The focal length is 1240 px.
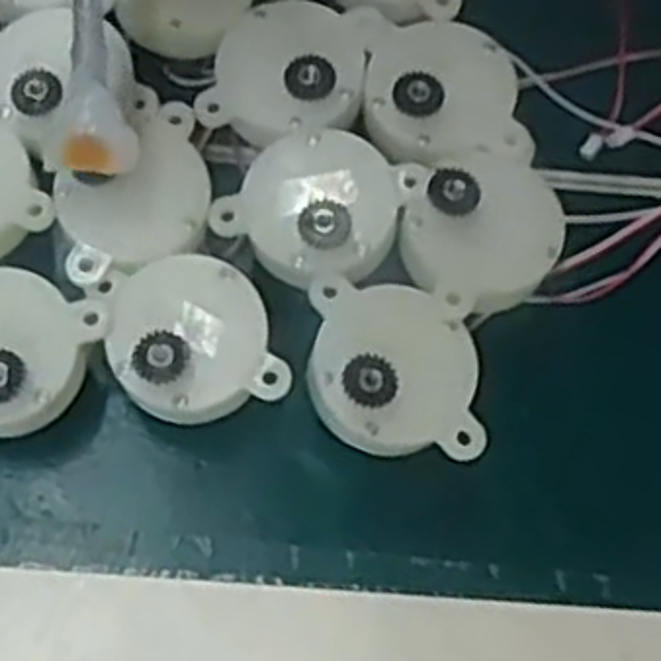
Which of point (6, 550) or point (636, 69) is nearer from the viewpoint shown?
point (6, 550)

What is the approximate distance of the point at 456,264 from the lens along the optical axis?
0.833 ft

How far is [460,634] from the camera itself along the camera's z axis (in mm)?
257

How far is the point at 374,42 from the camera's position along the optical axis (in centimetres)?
27.0

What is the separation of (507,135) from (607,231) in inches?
1.37

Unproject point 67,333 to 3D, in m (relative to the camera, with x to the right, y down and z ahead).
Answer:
(-0.052, 0.001, 0.243)

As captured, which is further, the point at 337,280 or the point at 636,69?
the point at 636,69

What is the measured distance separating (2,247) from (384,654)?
0.112 m

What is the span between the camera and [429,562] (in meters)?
0.261

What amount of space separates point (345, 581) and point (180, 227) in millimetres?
80

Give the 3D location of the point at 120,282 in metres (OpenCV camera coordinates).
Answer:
(-0.042, -0.010, 0.247)

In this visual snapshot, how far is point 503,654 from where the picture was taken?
0.841 ft

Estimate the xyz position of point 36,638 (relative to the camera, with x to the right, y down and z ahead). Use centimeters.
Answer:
(-5.9, 6.2, 24.9)

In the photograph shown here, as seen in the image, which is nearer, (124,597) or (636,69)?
(124,597)

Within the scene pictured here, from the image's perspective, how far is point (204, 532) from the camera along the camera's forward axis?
25.9cm

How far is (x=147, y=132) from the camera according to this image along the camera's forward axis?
259 mm

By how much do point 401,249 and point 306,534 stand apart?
0.062 m

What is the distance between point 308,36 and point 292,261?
0.175ft

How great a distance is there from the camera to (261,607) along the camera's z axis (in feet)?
0.837

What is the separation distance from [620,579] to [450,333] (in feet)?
0.207

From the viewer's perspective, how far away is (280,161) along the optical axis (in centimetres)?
25.9
